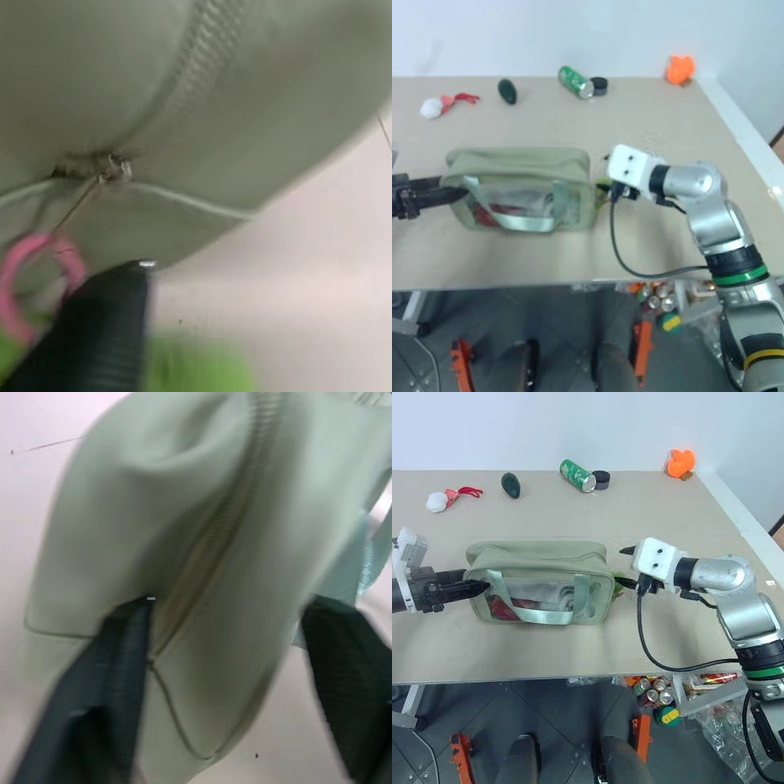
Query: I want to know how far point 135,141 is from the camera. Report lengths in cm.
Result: 9.8
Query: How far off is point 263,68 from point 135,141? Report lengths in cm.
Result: 2.4
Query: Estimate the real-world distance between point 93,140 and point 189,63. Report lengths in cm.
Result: 2.1
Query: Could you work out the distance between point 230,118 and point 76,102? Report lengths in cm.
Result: 2.8
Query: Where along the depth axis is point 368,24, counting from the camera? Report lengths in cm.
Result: 9.3
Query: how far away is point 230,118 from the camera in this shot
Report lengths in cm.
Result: 10.3
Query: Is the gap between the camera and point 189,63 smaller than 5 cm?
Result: Nope
